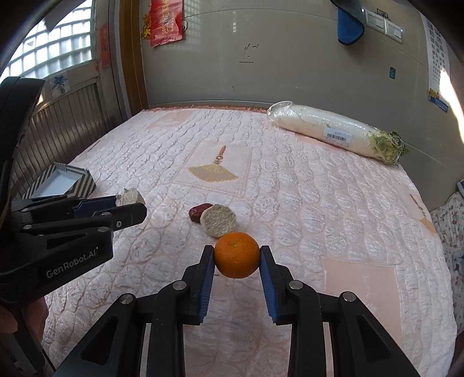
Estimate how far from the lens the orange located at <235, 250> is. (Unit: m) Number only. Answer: 0.108
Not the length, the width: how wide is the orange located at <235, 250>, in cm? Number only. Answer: 2.9
